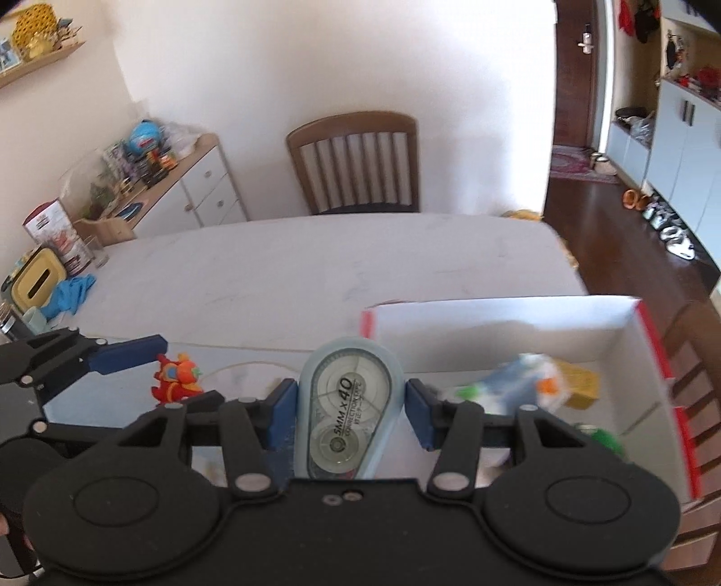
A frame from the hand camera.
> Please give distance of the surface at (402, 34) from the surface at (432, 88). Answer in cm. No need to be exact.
~22 cm
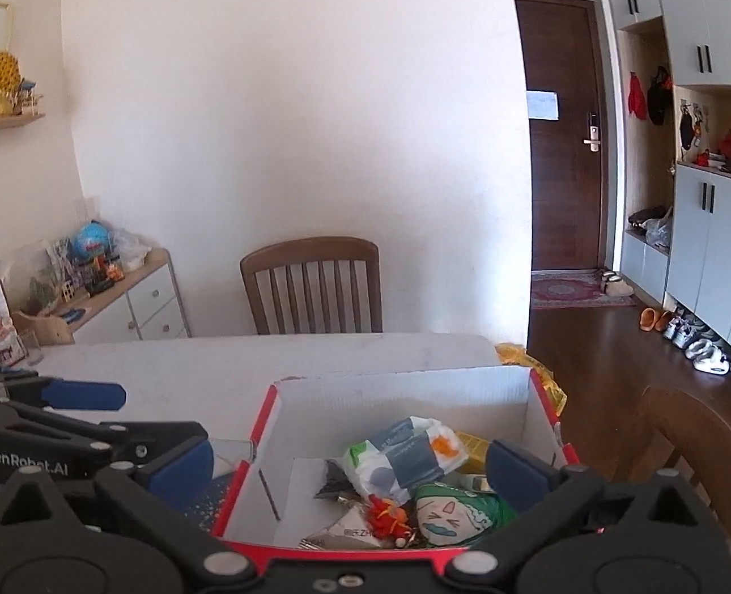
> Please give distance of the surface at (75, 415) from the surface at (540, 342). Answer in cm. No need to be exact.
~217 cm
